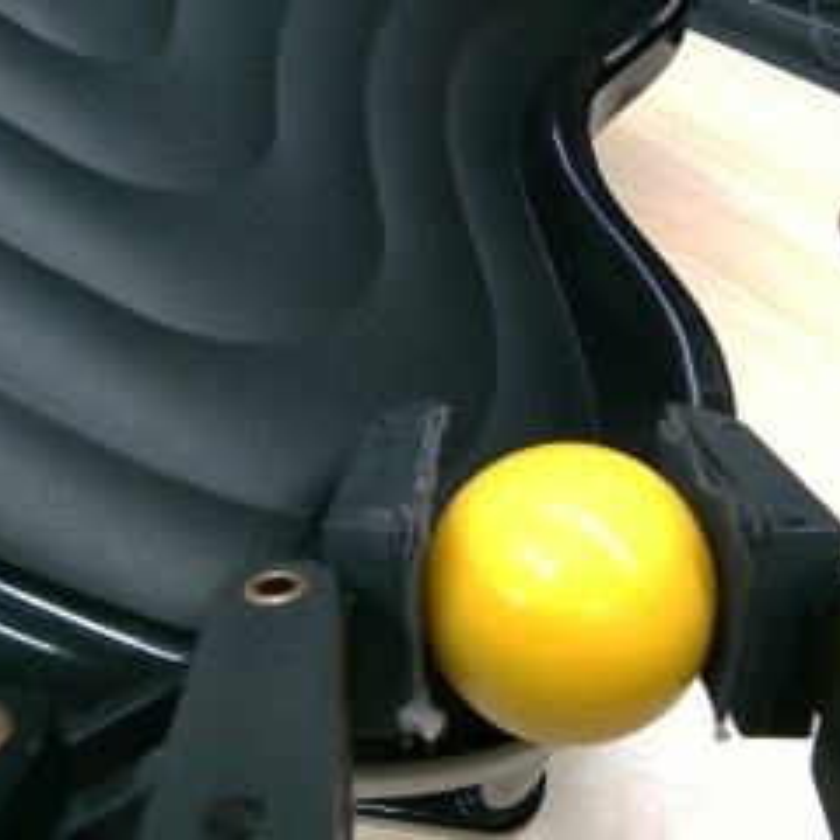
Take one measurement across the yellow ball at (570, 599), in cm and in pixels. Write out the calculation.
Actual span ≈ 3.2 cm
Endpoints: (570, 446), (570, 743)
Span in the image = 743 − 446 = 297 px
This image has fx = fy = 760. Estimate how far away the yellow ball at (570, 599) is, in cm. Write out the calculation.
Depth = focal length × actual span ÷ span in the image = 760 × 3.2 ÷ 297 = 8.2 cm
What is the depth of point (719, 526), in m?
0.08
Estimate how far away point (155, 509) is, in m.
0.10
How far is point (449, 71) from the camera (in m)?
0.17
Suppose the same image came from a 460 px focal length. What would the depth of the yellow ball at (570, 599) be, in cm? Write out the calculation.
Depth = focal length × actual span ÷ span in the image = 460 × 3.2 ÷ 297 = 5.0 cm
